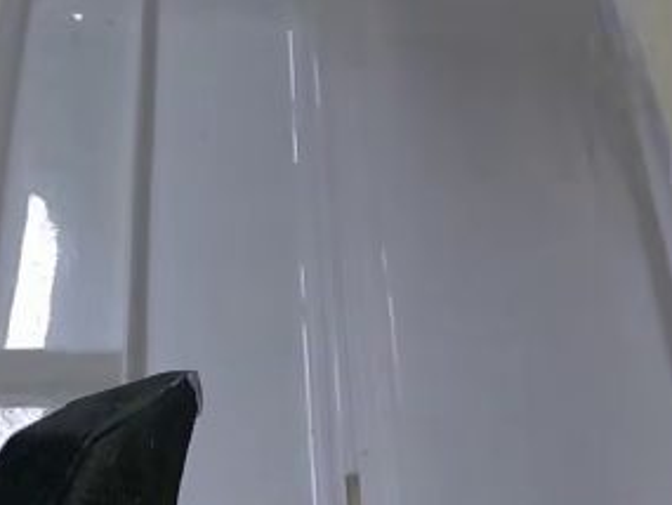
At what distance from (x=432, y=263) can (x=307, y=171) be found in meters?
0.064

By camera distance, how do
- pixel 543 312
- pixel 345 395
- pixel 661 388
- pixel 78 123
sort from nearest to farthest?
pixel 661 388
pixel 543 312
pixel 345 395
pixel 78 123

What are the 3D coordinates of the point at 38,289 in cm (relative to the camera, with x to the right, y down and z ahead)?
(-7.3, 0.9, 23.8)

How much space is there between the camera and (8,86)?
0.272 metres

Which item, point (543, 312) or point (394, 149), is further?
point (394, 149)

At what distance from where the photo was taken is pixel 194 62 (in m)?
0.284

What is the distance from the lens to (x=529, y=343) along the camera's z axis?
18.0 cm

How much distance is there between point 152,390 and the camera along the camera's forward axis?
0.092m

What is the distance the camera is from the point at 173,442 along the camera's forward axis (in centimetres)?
9.4

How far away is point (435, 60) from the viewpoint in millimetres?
236

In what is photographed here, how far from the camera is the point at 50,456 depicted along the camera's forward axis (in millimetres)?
75

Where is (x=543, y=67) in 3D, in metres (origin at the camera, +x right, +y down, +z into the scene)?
(0.045, -0.040, 0.198)

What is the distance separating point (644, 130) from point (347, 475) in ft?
0.344

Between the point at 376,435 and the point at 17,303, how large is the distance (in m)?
0.095

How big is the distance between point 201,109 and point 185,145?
0.045ft

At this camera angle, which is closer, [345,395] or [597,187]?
[597,187]

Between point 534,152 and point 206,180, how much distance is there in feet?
0.334

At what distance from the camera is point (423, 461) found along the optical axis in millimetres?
196

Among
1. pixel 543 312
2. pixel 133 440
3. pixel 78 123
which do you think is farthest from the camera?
pixel 78 123

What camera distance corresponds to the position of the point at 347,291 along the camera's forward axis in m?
0.238

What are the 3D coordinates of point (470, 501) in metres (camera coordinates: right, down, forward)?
(0.027, 0.050, 0.181)

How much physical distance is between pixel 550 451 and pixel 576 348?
20 mm
